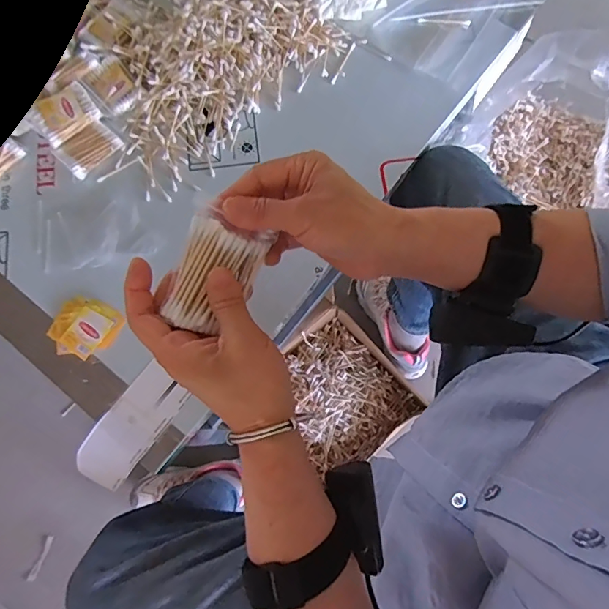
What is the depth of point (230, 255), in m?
0.309
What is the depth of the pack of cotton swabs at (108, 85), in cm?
58.7
